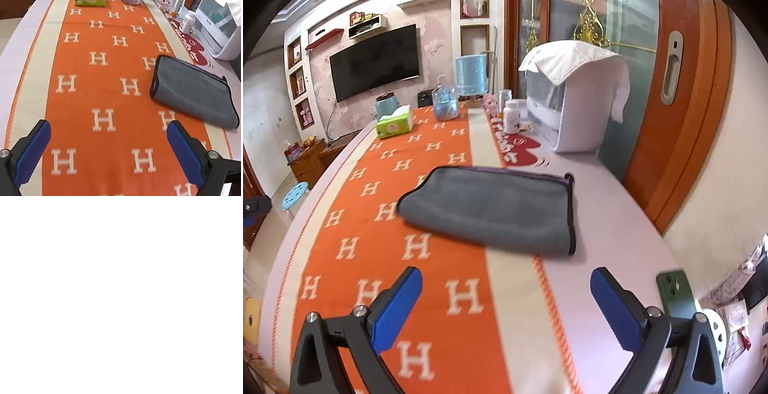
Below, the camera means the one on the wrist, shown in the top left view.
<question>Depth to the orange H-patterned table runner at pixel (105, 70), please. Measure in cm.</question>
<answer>Approx. 38.1 cm.</answer>
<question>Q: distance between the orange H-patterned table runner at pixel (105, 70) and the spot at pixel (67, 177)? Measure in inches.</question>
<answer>Approx. 10.3 in.</answer>
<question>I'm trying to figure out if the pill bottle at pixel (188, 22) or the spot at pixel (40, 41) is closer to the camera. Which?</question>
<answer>The spot at pixel (40, 41).</answer>
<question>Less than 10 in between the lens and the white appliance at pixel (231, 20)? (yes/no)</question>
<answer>No.</answer>
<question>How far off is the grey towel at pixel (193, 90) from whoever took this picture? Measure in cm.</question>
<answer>Approx. 40.2 cm.</answer>
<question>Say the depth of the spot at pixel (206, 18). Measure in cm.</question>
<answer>Approx. 51.5 cm.</answer>
